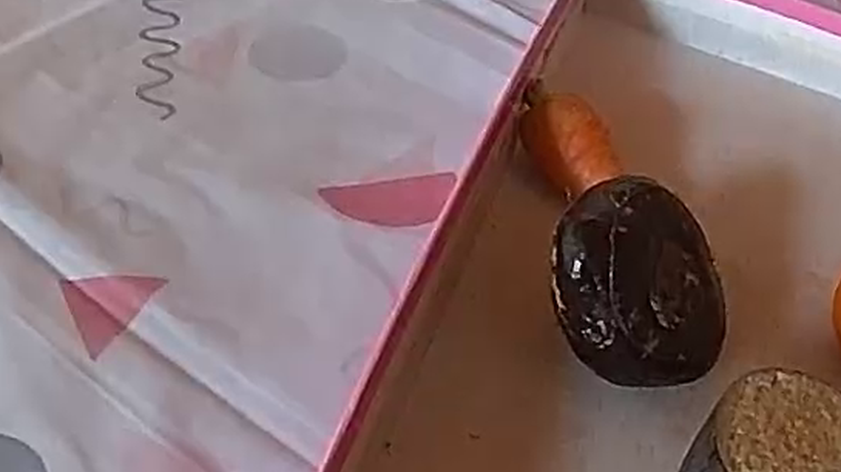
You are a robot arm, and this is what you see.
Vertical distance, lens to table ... 171mm
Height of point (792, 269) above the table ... 0mm
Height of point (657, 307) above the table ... 27mm
